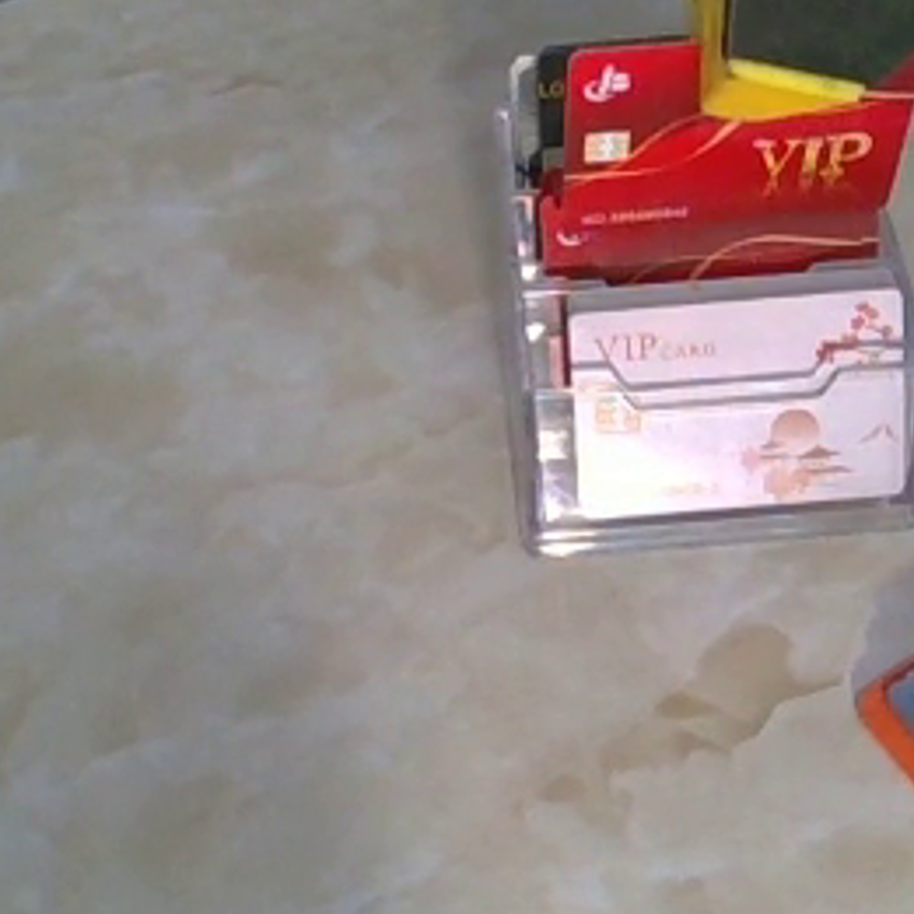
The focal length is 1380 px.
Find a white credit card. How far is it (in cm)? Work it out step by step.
Pixel: (803, 421)
Edges: (575, 410), (903, 391)
Span in the image = √((903 − 575)² + (410 − 391)²) = 329 px
True span ≈ 8.5 cm
Depth = focal length × true span ÷ span in the image = 1380 × 8.5 ÷ 329 = 35.7 cm
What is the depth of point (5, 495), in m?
0.40
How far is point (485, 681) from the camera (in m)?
0.35
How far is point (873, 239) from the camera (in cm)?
36.8
